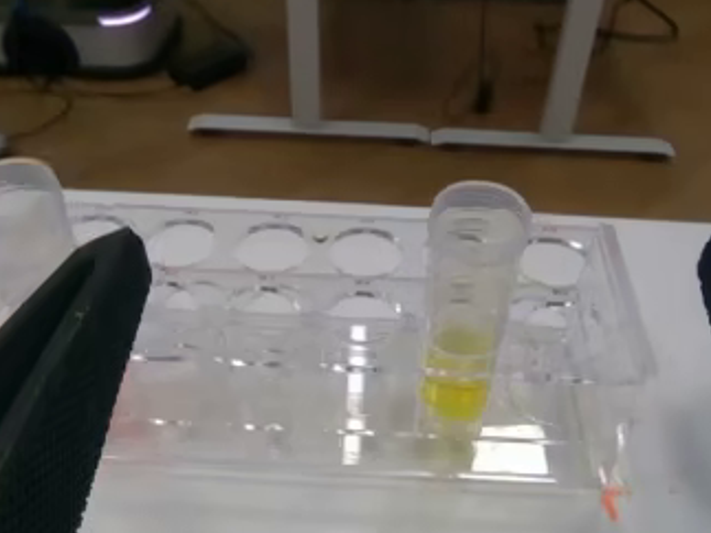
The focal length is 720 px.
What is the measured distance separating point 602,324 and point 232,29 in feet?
7.05

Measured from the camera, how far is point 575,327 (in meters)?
0.27

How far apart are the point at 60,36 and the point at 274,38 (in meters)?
0.60

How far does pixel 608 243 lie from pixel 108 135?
5.478 ft

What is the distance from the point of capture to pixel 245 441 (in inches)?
11.76

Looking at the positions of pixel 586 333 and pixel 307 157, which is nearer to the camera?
pixel 586 333

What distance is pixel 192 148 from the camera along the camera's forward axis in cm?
173.2

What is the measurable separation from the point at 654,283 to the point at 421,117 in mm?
1534

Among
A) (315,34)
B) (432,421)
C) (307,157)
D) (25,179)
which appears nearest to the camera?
(25,179)

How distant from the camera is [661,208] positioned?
158.2cm

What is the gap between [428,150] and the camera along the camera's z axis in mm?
1733

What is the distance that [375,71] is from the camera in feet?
6.67

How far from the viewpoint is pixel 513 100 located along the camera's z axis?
1.93 metres

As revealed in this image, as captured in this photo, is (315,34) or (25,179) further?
(315,34)

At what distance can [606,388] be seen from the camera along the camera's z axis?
0.25 metres

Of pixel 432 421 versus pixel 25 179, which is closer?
pixel 25 179

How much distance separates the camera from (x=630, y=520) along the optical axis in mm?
273

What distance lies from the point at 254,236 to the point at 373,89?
1.74 m

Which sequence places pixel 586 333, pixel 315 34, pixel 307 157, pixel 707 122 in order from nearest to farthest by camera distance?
pixel 586 333, pixel 315 34, pixel 307 157, pixel 707 122

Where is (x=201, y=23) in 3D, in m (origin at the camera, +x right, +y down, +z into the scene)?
(-0.477, -0.754, 2.248)

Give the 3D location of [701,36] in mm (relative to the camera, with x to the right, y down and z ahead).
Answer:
(1088, -723, 2234)

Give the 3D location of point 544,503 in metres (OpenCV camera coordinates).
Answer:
(0.075, 0.094, 0.278)

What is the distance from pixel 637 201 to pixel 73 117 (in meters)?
1.38
